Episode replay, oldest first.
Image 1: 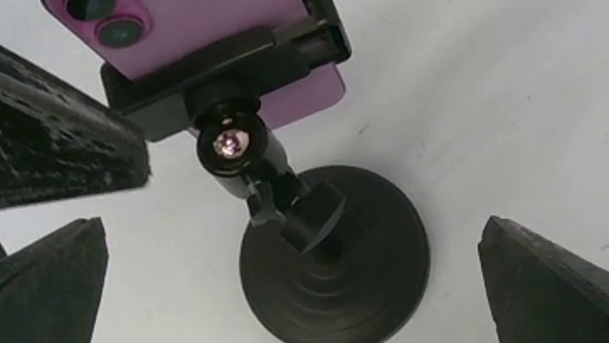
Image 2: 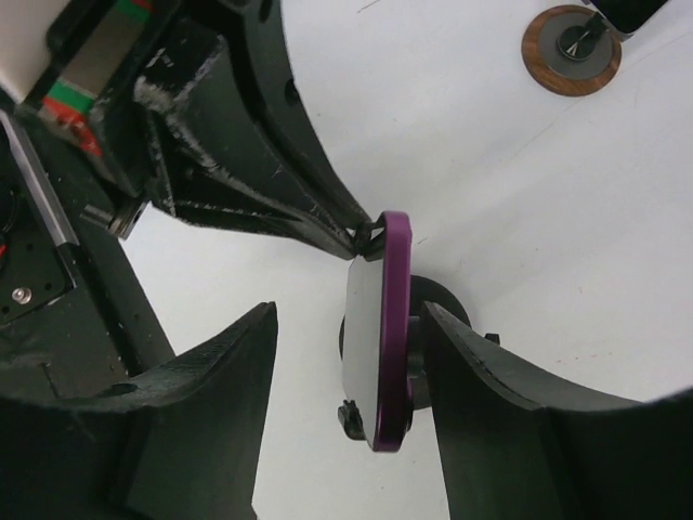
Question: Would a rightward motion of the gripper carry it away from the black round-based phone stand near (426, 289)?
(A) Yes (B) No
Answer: (B) No

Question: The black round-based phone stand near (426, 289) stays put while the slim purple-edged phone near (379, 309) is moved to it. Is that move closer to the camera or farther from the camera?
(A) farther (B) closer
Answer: (A) farther

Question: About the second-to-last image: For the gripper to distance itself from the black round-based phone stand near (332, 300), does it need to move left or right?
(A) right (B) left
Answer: (B) left

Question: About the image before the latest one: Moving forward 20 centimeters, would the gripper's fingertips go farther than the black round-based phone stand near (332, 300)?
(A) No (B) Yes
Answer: (B) Yes

